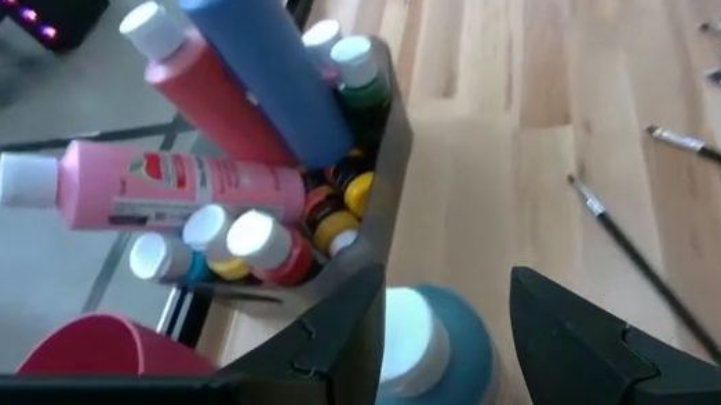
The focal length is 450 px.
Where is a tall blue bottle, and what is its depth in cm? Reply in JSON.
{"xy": [230, 0], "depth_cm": 22.9}
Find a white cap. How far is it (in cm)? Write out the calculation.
Position in the image: (417, 338)
Opposite edges: (412, 395), (419, 293)
Size in pixels = sqrt((419 - 412)**2 + (395 - 293)**2) = 102 px
Actual size ~ 2.9 cm
Distance from the camera = focal length * actual size / size in pixels = 450 * 2.9 / 102 = 12.8 cm
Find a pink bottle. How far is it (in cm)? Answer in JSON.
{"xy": [188, 75], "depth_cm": 26.3}
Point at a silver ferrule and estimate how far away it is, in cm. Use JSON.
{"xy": [589, 197], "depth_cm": 29.5}
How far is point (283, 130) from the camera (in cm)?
29.8
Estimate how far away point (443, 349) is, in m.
0.13
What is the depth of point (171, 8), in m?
2.60
